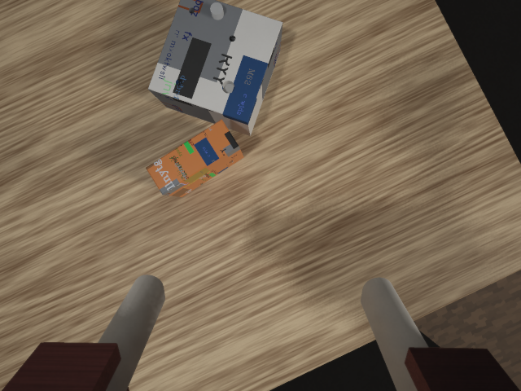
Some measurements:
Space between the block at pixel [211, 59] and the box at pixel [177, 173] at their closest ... 5 mm
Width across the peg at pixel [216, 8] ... 9 mm
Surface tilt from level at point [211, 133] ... 0°
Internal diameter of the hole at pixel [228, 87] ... 9 mm
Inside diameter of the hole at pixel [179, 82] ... 5 mm
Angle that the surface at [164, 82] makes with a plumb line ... 90°
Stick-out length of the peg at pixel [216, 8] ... 6 mm
